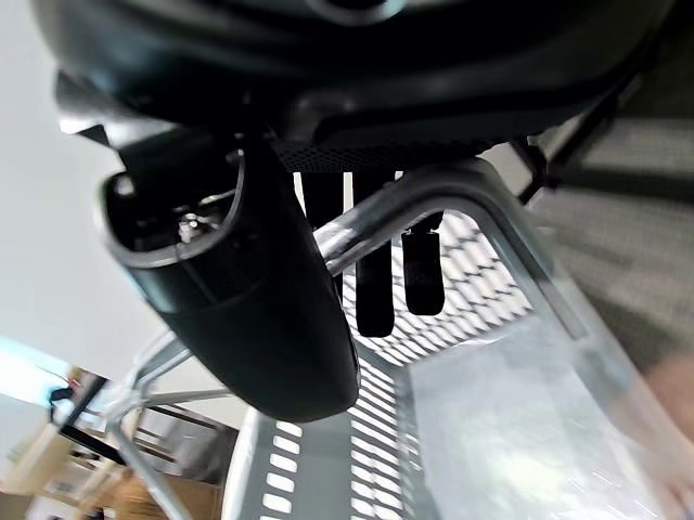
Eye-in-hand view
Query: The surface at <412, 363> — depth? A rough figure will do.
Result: around 43cm
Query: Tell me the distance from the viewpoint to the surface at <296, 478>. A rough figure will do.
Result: around 27cm
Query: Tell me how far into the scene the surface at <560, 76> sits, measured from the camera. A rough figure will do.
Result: around 5cm
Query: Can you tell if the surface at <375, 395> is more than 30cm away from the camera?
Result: yes
